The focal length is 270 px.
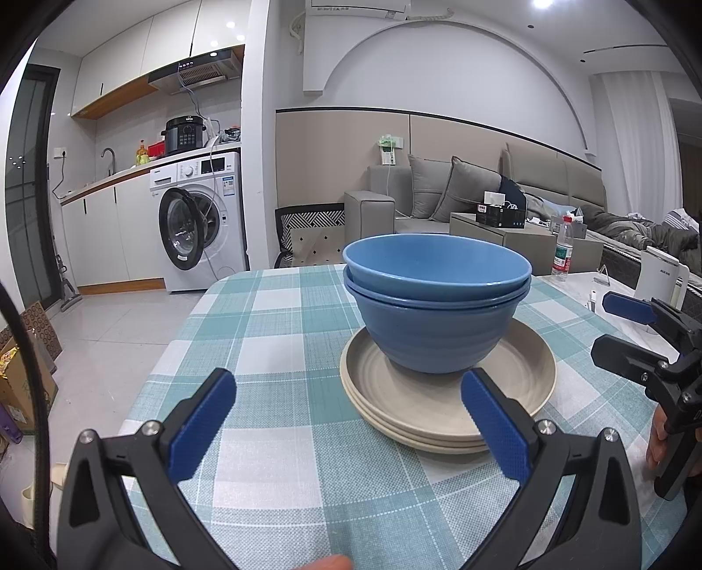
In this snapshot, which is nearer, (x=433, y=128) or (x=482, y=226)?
(x=482, y=226)

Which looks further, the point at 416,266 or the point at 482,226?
the point at 482,226

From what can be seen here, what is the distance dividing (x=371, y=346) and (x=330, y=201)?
189.7cm

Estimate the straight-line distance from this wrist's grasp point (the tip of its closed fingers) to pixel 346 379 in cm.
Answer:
8.2

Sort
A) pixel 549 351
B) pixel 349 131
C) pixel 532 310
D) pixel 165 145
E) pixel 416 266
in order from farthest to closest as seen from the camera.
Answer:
pixel 349 131
pixel 165 145
pixel 532 310
pixel 416 266
pixel 549 351

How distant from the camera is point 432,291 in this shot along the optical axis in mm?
158

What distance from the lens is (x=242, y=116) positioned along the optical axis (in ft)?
4.002

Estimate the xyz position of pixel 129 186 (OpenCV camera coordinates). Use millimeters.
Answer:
(-1511, -724, 1277)

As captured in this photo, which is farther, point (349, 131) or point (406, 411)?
point (349, 131)

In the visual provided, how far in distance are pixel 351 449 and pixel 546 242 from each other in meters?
1.011

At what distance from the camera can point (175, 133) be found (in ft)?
3.975

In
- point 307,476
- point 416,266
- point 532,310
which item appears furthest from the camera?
point 532,310

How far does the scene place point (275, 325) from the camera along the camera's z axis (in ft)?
1.158

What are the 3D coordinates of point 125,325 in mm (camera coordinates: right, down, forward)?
(-1310, 198, 1165)

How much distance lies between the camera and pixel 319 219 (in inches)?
80.08

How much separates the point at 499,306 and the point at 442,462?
0.120 m

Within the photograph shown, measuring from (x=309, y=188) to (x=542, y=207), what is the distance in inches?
66.86

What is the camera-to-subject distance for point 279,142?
177.1 centimetres

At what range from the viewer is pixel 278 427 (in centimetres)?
19.7

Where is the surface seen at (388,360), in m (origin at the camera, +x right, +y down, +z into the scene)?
(0.039, 0.068, 0.257)

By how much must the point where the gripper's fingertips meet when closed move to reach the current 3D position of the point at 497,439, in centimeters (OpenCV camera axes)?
(5.2, 1.7, -5.8)

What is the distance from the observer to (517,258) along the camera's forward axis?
21.8 cm

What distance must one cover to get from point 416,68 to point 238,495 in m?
2.565

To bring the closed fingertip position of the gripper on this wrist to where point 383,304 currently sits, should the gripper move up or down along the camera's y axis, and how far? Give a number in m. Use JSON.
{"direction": "up", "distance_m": 0.026}

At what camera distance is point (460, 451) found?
0.141 m

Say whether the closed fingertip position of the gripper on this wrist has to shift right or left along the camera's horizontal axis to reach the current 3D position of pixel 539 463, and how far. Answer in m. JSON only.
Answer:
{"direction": "right", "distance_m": 0.052}

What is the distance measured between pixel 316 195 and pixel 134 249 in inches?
57.65
